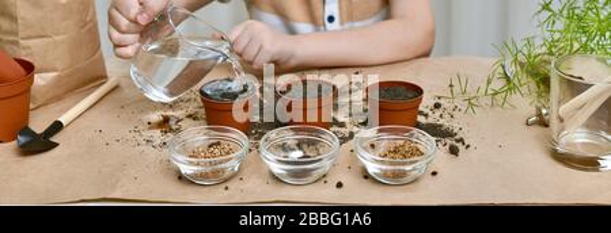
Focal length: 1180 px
distance from the glass pitcher at pixel (178, 54) to the glass bowl at pixel (299, 153): 20 cm
the point at (56, 11) camera range: 150 cm
the terracotta pot at pixel (307, 107) distance from viewpoint: 141 cm
the terracotta pot at pixel (307, 107) ↔ the point at (196, 53) distance: 16 cm
